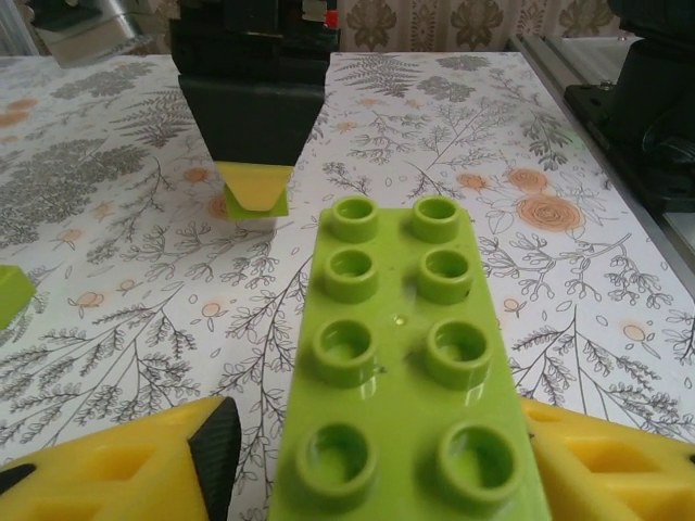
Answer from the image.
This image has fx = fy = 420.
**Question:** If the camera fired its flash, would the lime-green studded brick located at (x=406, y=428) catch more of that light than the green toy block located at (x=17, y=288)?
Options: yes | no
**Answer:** yes

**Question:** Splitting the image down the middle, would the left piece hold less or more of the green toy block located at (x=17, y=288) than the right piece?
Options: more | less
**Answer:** more

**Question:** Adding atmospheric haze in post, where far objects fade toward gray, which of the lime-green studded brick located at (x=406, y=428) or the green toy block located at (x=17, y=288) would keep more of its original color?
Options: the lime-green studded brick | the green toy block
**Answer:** the lime-green studded brick

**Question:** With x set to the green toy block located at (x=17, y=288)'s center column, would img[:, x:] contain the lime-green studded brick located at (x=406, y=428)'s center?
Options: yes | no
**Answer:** yes

